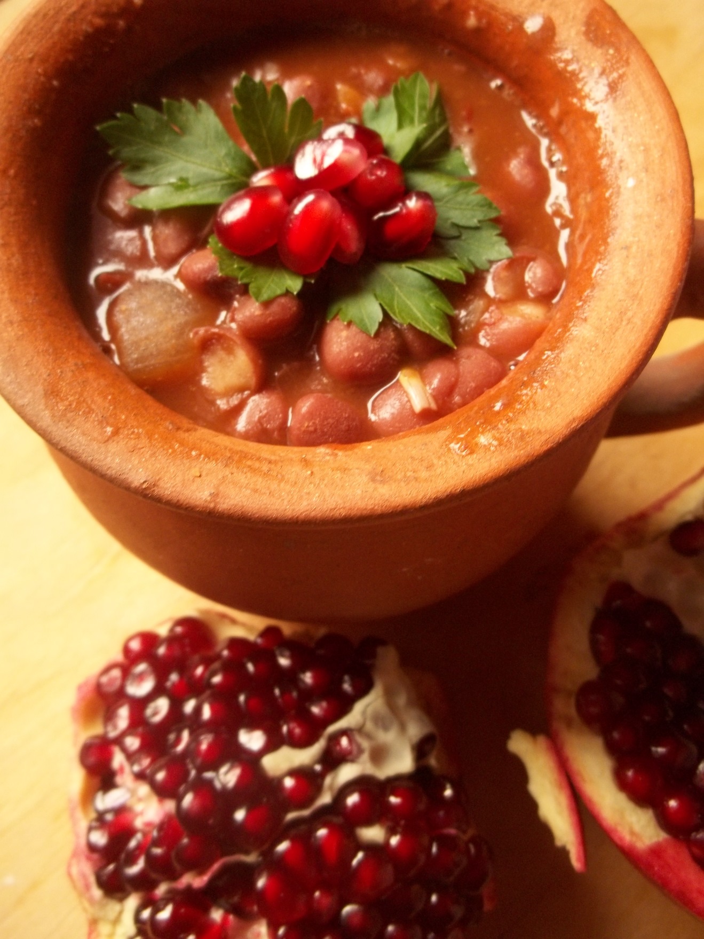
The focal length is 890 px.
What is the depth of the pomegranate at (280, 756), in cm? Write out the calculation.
Endpoints: (71, 857), (489, 857)
True size ≈ 8.2 cm
Apparent size = 489 − 71 = 418 px
Distance from the camera = focal length × true size ÷ apparent size = 890 × 8.2 ÷ 418 = 17.5 cm
